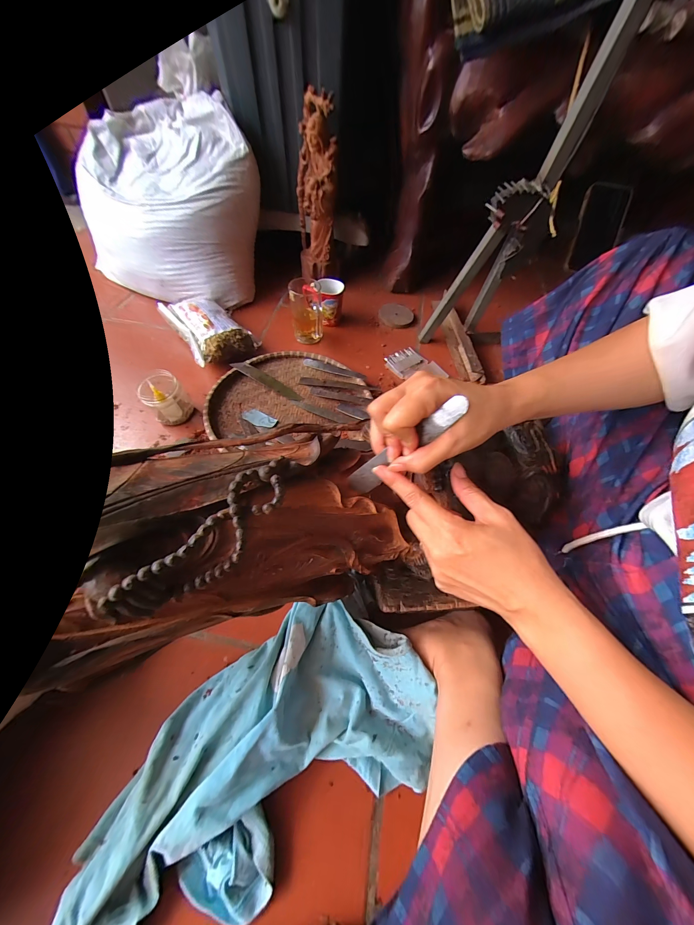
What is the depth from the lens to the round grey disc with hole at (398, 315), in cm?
83.6
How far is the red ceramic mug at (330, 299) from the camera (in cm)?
78.0
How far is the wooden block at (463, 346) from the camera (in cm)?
73.9
